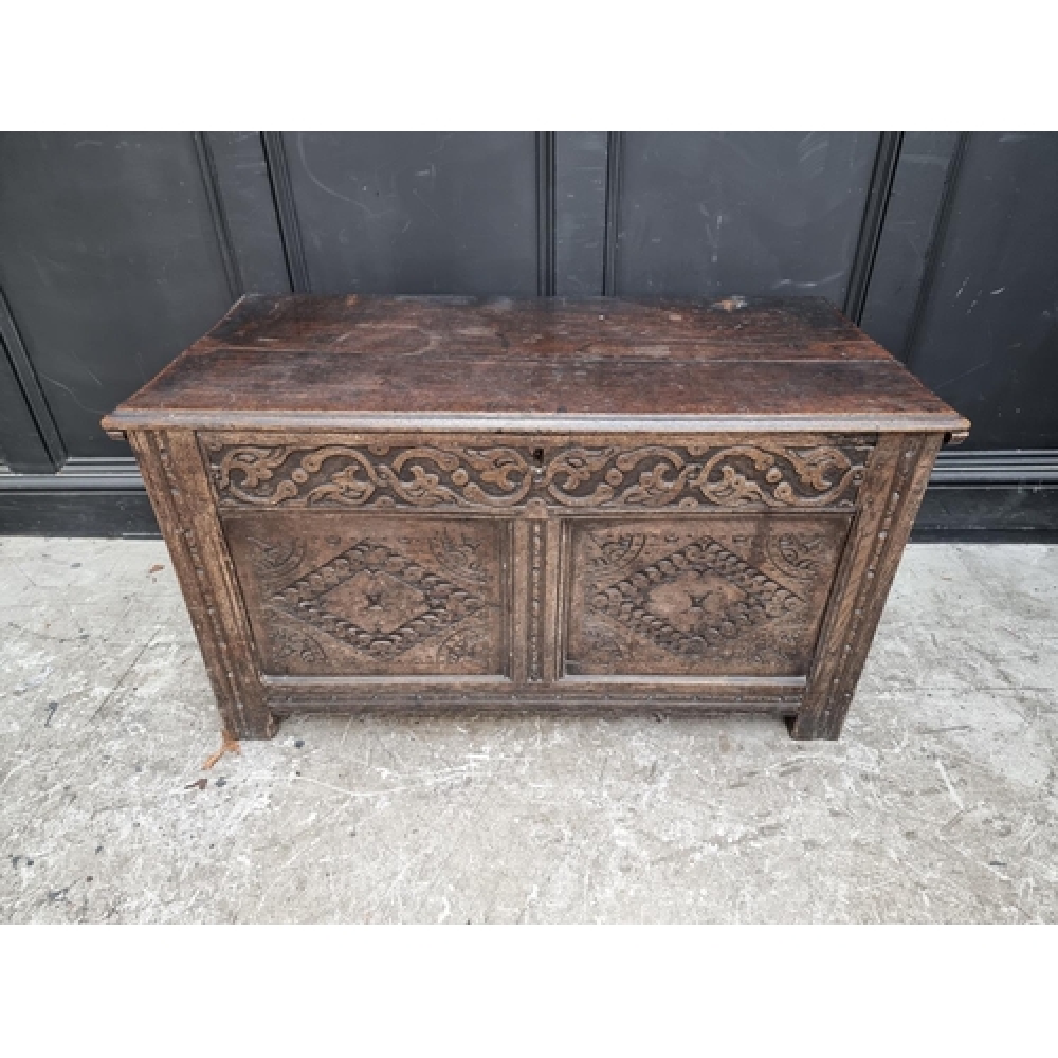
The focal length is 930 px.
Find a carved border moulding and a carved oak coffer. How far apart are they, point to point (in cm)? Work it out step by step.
Carved border moulding: at (542, 477), depth ≈ 123.1 cm
Carved oak coffer: at (536, 506), depth ≈ 125.6 cm
Difference in the image plane ≈ 4.0 cm
Depth difference = 125.6 - 123.1 = 2.5 cm
Total distance = √(difference in the image plane² + depth difference²) = √(4.0² + 2.5²) = 4.7 cm
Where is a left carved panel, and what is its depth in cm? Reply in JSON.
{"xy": [373, 593], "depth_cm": 135.0}
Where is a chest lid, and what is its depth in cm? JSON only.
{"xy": [536, 371], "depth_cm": 128.7}
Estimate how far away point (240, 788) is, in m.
1.41
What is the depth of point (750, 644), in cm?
139.0
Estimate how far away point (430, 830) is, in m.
1.35
